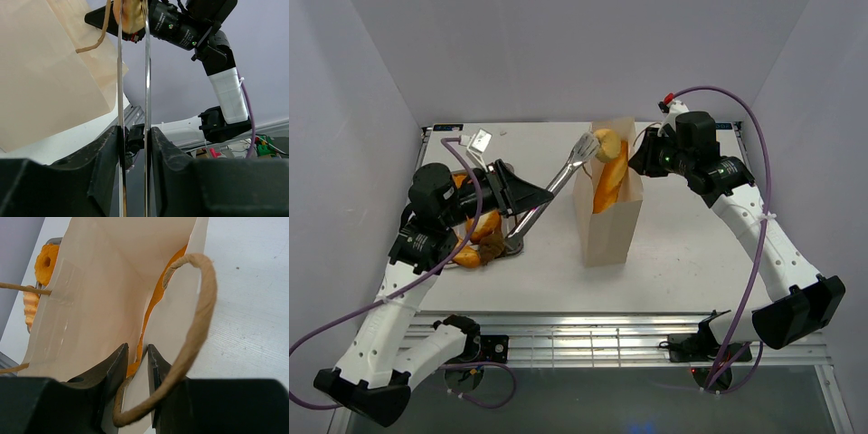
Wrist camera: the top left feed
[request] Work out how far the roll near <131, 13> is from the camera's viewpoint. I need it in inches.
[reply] 11.0
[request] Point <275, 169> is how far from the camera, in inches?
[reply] 1.3
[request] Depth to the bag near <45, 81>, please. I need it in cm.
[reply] 26.0
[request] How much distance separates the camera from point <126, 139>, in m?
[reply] 0.661
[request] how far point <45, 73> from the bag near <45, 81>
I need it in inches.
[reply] 0.6
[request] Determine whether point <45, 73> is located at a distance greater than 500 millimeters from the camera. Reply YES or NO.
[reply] NO.
